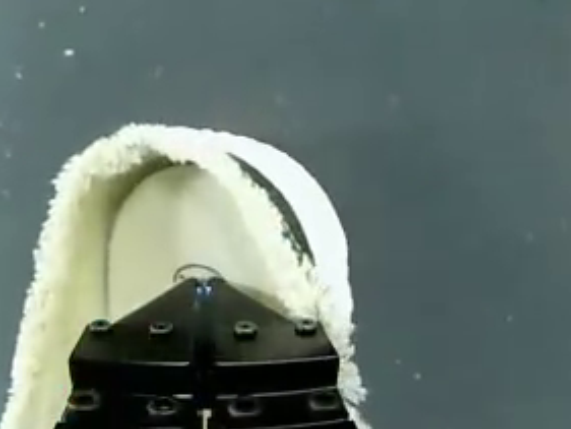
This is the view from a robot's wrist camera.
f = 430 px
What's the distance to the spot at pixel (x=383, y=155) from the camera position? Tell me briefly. The spot at pixel (x=383, y=155) sits 12.4 centimeters from the camera.
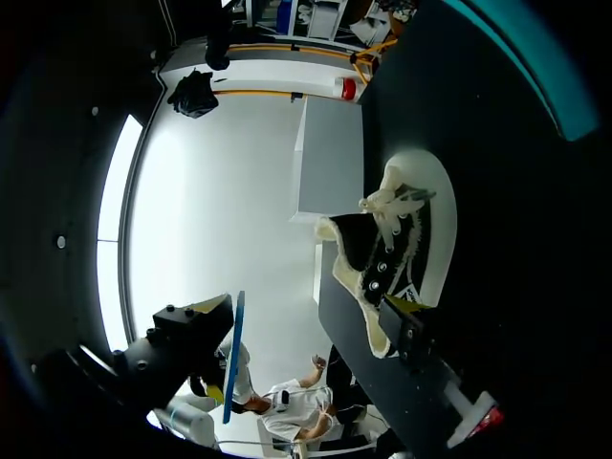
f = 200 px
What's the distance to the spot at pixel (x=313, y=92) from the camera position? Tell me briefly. The spot at pixel (x=313, y=92) sits 181.8 centimeters from the camera.
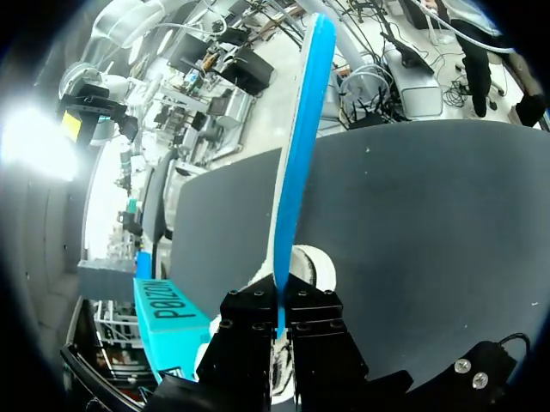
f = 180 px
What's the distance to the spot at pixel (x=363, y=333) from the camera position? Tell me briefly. The spot at pixel (x=363, y=333) sits 14.9 centimeters from the camera.
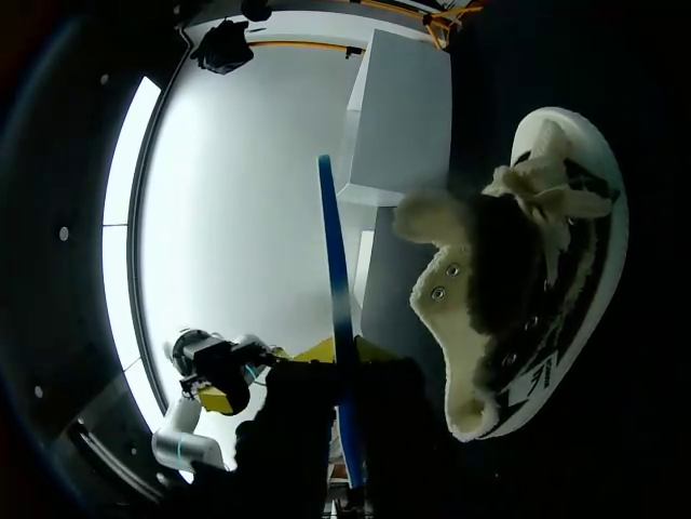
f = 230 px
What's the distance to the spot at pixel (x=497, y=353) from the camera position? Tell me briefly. The spot at pixel (x=497, y=353) sits 7.4 centimeters from the camera.
